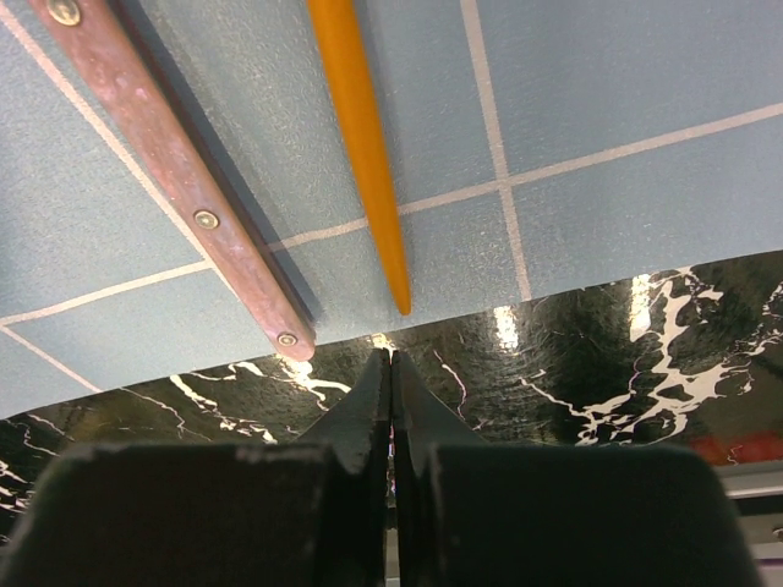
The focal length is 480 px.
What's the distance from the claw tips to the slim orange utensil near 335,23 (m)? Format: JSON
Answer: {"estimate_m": 0.095}
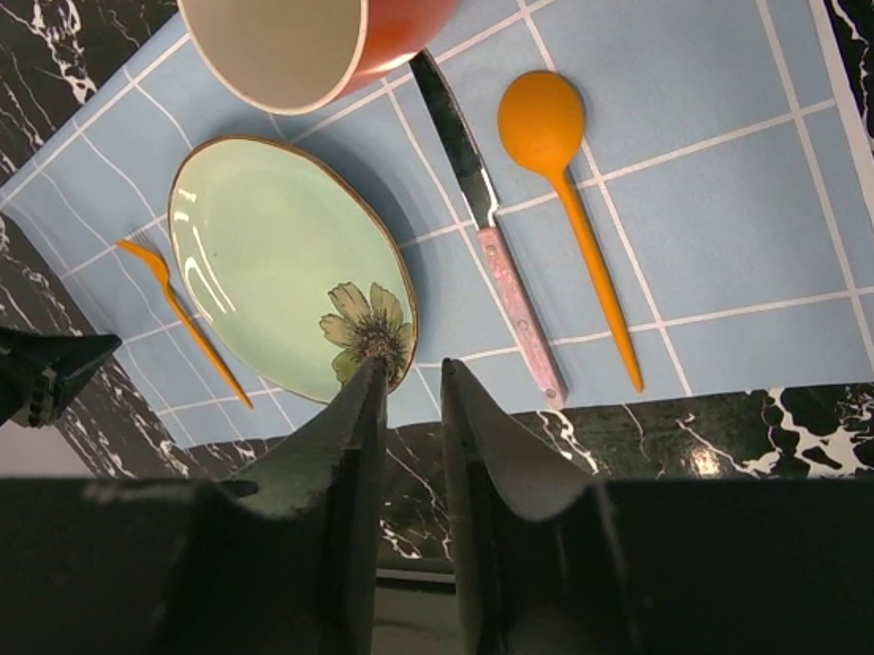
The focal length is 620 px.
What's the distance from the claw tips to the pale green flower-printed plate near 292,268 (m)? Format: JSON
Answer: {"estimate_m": 0.281}
